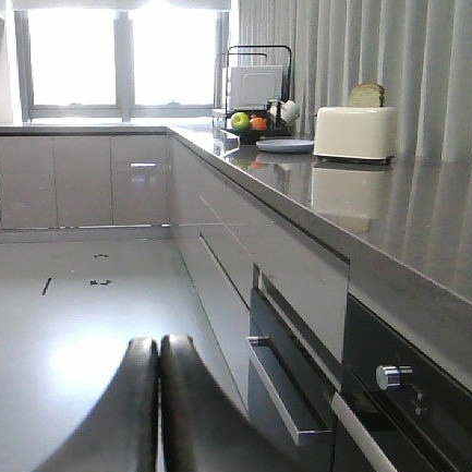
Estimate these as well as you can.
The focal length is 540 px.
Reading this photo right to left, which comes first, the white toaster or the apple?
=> The white toaster.
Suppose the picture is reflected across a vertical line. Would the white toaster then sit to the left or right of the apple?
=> Left.
